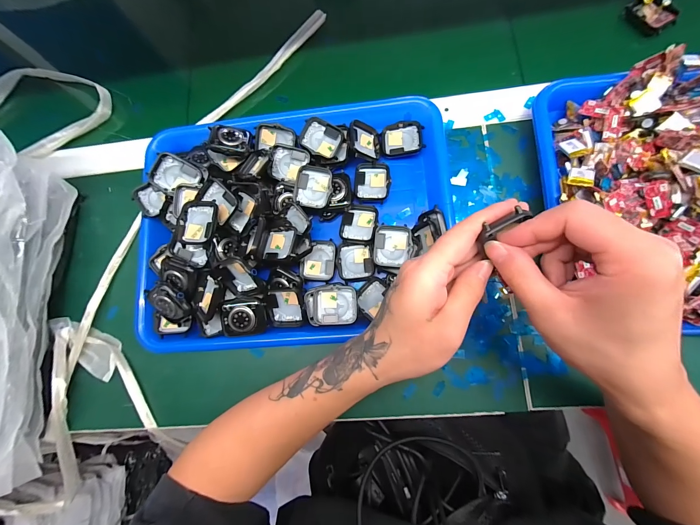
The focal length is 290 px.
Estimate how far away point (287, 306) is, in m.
0.284
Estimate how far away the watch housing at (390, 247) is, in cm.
30.6
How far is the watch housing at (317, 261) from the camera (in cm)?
31.6
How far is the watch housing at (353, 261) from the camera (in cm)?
30.9
